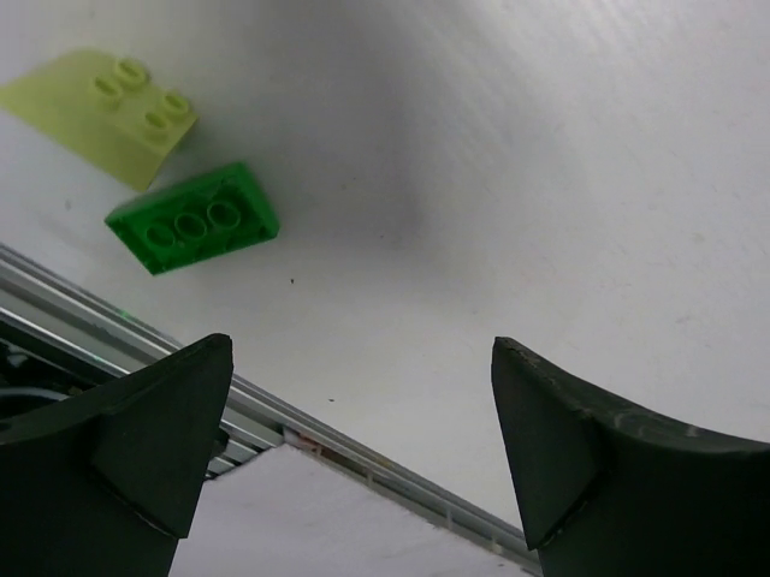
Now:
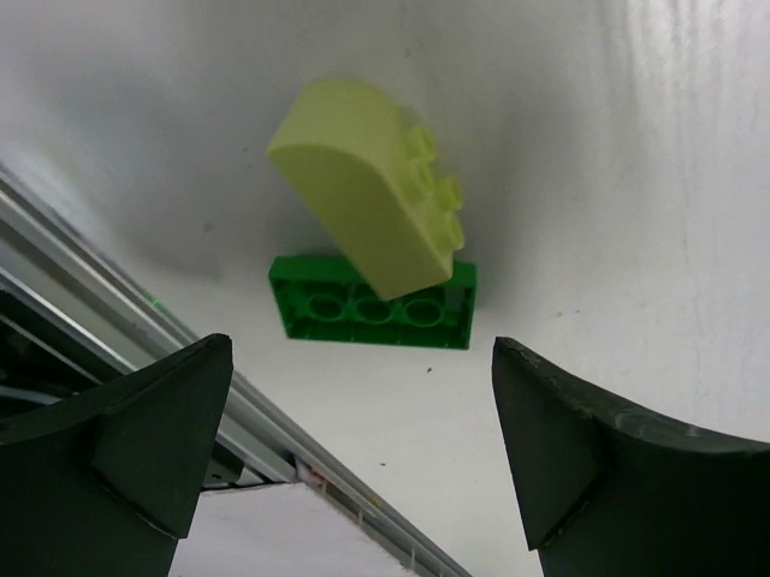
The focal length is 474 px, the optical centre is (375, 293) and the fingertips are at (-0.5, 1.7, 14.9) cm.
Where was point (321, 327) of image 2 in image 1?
[169, 257]
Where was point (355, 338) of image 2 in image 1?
[195, 258]
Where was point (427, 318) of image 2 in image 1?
[229, 219]
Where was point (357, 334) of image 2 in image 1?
[195, 254]
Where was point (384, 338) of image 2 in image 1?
[214, 250]
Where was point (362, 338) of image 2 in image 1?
[200, 256]
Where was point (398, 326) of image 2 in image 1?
[219, 235]
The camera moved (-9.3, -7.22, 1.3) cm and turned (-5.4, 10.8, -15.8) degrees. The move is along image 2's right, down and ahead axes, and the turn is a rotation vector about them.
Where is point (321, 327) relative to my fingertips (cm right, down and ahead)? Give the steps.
Match in image 1: (169, 257)
Lens distortion: small
With the camera's turn undone = (169, 257) rotated by (5.4, -10.8, 15.8) degrees = (75, 130)
Shift in x = 75 - 321 = -246 px
Pixels from centre = 75 - 375 = -300 px
Depth = (focal length * move right - pixels from centre * move ahead) / shift = (474 * (-9.3) - (-300) * 1.3) / (-246) = (-4408.2 - (-390)) / (-246) = -4018.2 / (-246) = 16.3 cm
Right of the camera = (x - centre x) * depth / focal length = (321 - 375) * 16.3 / 474 = -1.9 cm
Down from the camera = (y - centre y) * depth / focal length = (327 - 293) * 16.3 / 474 = 1.2 cm
From the fingertips = (right, down, depth) - fingertips = (-1.9, 1.2, 16.3) - (-0.5, 1.7, 14.9) = (-1.4, -0.5, 1.4) cm
Would closing now pinch that exact spot? maybe
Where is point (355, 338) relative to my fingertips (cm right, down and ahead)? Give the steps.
Match in image 1: (195, 258)
Lens distortion: small
With the camera's turn undone = (195, 258) rotated by (5.4, -10.8, 15.8) degrees = (106, 141)
Shift in x = 106 - 355 = -249 px
Pixels from centre = 106 - 375 = -269 px
Depth = (focal length * move right - pixels from centre * move ahead) / shift = (474 * (-9.3) - (-269) * 1.3) / (-249) = (-4408.2 - (-349.7)) / (-249) = -4058.5 / (-249) = 16.3 cm
Right of the camera = (x - centre x) * depth / focal length = (355 - 375) * 16.3 / 474 = -0.7 cm
Down from the camera = (y - centre y) * depth / focal length = (338 - 293) * 16.3 / 474 = 1.5 cm
From the fingertips = (right, down, depth) - fingertips = (-0.7, 1.5, 16.3) - (-0.5, 1.7, 14.9) = (-0.2, -0.2, 1.4) cm
Would closing now pinch that exact spot? maybe
